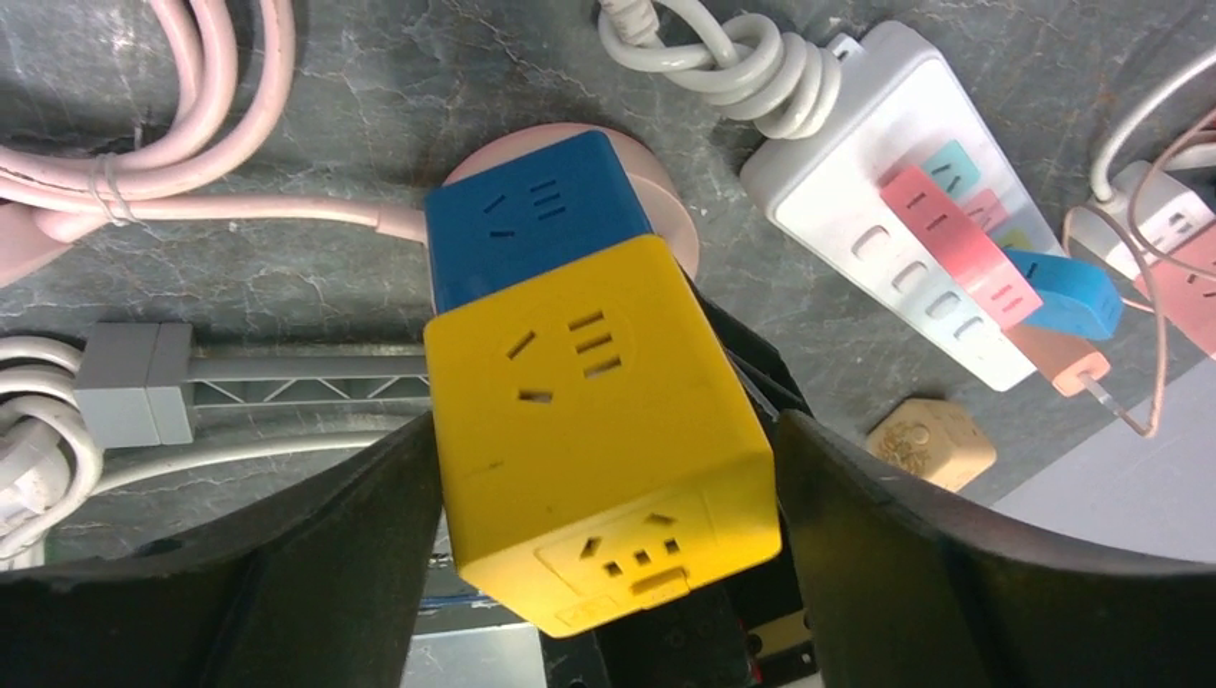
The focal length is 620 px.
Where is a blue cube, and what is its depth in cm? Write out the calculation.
Pixel: (531, 217)
Opposite edges: (429, 254), (627, 177)
Apparent size = √((627 − 429)² + (254 − 177)²) = 212 px
Actual size ≈ 5.7 cm
Depth = focal length × actual size / apparent size = 620 × 5.7 / 212 = 16.7 cm
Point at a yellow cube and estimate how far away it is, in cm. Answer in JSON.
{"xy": [595, 416], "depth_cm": 11.7}
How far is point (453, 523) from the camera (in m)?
0.114
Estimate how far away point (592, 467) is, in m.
0.112
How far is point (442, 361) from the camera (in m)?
0.131
